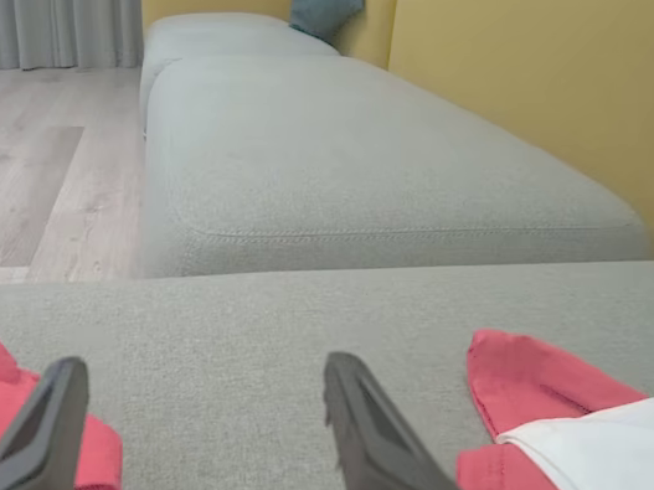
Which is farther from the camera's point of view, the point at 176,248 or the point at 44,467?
the point at 176,248

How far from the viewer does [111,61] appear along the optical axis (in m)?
3.564

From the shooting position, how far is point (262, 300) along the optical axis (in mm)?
418

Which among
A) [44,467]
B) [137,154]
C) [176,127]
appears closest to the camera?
[44,467]

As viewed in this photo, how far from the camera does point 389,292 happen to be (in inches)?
17.45

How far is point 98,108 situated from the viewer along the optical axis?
2.600m

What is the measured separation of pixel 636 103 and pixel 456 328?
59.0cm

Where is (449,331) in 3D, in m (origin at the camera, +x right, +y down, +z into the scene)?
(0.074, 0.054, 0.389)

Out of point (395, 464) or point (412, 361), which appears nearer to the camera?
point (395, 464)

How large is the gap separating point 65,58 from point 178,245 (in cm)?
334.6

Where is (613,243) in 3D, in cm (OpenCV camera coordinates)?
(30.6, 0.2, 73.3)

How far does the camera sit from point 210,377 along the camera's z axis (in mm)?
321

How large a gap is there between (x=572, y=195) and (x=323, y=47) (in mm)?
1231

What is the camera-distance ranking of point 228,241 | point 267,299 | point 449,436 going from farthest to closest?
1. point 228,241
2. point 267,299
3. point 449,436

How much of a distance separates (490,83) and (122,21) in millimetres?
2922

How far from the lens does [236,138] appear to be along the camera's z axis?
83.8cm

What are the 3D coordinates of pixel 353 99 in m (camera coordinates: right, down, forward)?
(0.037, -0.237, 1.066)

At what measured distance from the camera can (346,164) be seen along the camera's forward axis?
75.2 centimetres

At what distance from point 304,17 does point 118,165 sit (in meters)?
0.744

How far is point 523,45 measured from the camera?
1.094 meters

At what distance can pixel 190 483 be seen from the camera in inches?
9.86

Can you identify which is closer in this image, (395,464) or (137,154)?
(395,464)

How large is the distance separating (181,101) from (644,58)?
69.2cm
